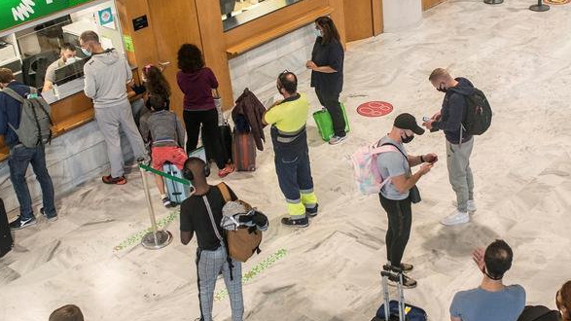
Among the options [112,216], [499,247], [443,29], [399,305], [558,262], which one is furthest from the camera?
[443,29]

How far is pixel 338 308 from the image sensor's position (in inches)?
308

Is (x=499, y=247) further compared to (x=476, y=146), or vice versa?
(x=476, y=146)

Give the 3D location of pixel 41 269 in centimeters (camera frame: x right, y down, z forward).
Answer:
(-248, 112, 896)

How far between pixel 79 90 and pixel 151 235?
2175mm

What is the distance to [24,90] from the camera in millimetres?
9156

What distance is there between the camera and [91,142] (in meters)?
10.4

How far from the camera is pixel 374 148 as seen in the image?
23.8ft

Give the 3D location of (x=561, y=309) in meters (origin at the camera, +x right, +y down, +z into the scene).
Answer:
(1.72, 0.93, 5.16)

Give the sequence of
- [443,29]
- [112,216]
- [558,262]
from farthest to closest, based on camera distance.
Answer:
[443,29] > [112,216] > [558,262]

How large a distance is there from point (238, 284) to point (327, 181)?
3.03 metres

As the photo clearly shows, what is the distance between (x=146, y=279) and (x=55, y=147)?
239cm

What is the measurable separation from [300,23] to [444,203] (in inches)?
171

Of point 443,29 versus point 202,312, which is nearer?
point 202,312

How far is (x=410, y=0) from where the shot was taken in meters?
14.3

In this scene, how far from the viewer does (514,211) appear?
896 centimetres

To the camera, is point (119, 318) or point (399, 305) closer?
point (399, 305)

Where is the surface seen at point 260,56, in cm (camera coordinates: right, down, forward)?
(-35, -147, 1215)

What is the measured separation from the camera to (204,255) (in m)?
6.90

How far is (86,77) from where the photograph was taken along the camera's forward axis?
967cm

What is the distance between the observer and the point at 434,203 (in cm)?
925

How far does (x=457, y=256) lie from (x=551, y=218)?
4.06 ft

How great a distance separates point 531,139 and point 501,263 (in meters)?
5.62
